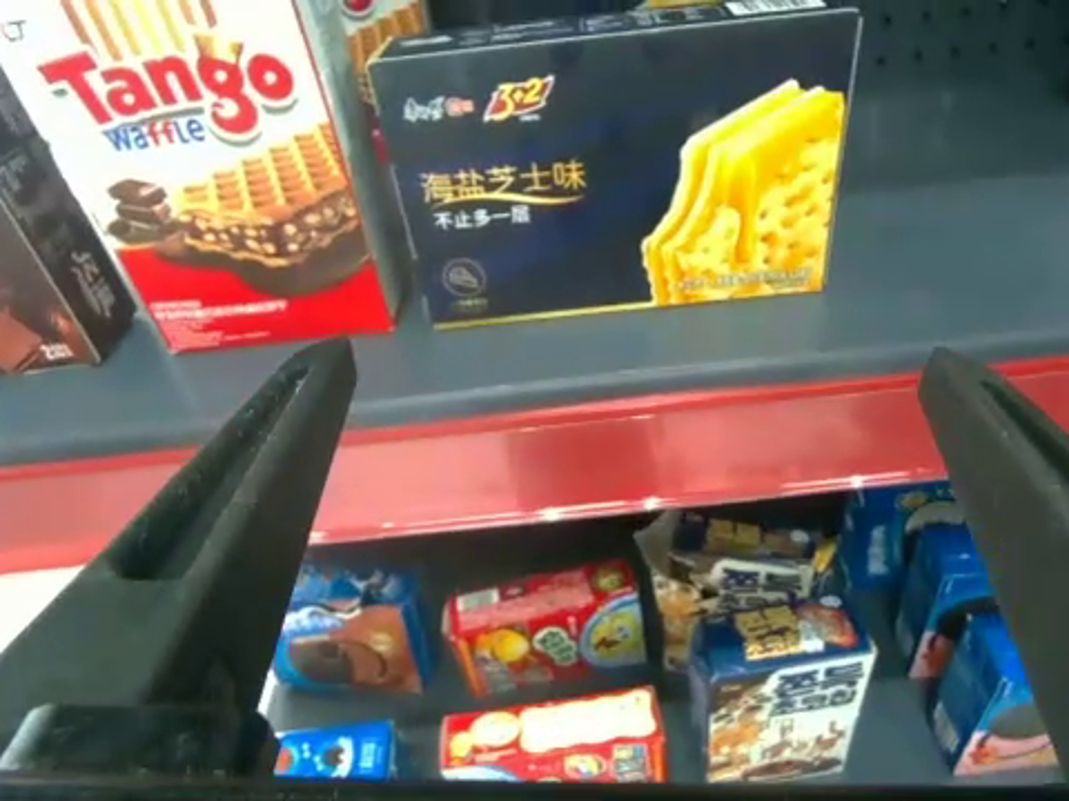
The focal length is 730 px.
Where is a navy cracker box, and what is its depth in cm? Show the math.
Location: (615, 159)
Edge pixels: (397, 182), (841, 141)
Span in pixels = √((841 - 397)² + (182 - 141)²) = 446 px
Physical span ≈ 15.6 cm
Depth = focal length × physical span / span in pixels = 730 × 15.6 / 446 = 25.5 cm
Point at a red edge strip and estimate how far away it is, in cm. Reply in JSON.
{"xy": [684, 448], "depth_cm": 25.2}
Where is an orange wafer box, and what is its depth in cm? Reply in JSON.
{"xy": [201, 125], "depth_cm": 23.9}
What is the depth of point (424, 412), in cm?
25.5
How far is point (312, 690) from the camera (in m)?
0.61
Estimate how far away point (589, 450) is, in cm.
25.2
